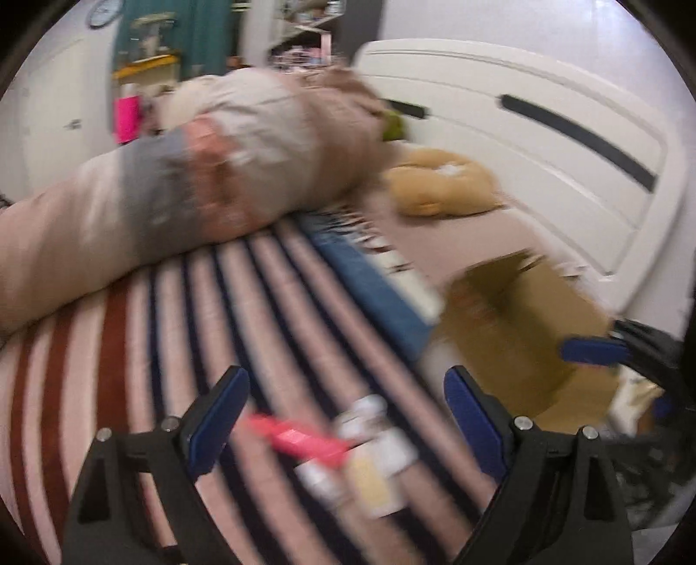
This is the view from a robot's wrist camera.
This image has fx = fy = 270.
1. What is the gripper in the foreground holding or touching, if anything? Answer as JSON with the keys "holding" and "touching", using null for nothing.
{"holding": null, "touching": null}
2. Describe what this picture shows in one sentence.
A blurry view of a bedroom shows a bed with a striped cover, a bunched-up duvet, a white headboard, an open cardboard box and a few small items, with gripper fingers in the foreground.
3. What's the distance from my viewpoint to the white bottle near <370, 413>?
Depth: 0.289 m.
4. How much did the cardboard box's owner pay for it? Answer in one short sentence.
The photo can't tell me what was paid for it.
